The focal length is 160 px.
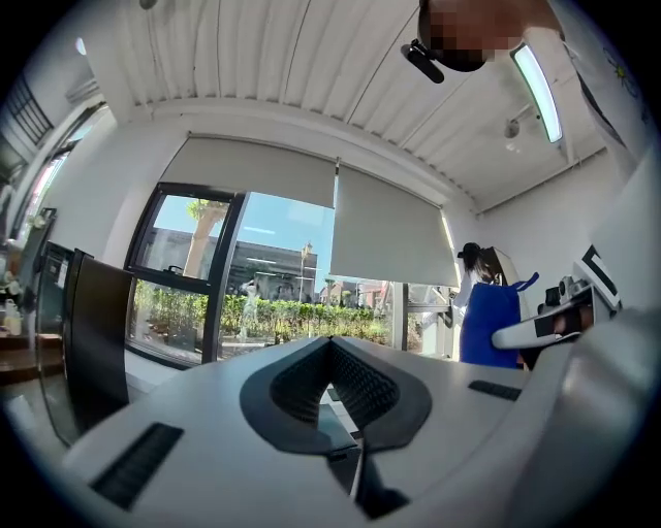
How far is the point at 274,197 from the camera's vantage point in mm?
1364

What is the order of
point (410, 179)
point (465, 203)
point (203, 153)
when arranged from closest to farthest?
1. point (203, 153)
2. point (410, 179)
3. point (465, 203)

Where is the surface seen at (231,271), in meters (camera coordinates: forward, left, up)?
(1.114, 0.762, -0.086)

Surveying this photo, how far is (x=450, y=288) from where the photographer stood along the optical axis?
1.83 meters

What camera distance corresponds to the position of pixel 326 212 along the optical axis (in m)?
1.50

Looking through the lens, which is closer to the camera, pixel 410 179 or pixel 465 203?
pixel 410 179

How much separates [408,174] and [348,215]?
106.1 cm

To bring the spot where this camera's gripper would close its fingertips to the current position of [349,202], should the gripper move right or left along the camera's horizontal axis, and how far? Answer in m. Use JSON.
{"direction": "right", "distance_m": 0.200}

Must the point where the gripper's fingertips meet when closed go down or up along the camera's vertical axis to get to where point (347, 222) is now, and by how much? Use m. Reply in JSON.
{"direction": "up", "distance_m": 0.418}

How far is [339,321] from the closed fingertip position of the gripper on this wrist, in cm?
129.4

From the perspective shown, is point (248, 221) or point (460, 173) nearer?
point (248, 221)

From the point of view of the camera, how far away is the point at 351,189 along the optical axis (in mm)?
1557

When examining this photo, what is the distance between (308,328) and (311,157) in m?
1.70

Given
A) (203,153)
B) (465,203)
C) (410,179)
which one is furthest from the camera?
(465,203)

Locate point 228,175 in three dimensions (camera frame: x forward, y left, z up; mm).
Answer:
(1162, 899, 767)

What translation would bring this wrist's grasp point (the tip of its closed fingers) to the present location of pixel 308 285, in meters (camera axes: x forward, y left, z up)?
(1.183, 0.180, -0.151)

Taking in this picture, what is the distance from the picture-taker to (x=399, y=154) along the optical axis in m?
1.59

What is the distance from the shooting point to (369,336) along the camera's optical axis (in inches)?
53.90

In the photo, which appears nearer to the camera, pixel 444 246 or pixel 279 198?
pixel 279 198

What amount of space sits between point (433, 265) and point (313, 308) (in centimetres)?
152.3

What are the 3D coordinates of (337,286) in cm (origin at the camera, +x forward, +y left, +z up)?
(137.0, -7.4, -22.6)

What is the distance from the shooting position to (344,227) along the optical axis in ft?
4.64

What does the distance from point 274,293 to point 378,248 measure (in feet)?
3.42

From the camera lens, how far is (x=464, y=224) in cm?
202.6

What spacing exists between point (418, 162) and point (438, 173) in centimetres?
43.1

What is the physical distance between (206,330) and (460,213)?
346.1cm

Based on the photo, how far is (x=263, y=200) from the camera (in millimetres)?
1327
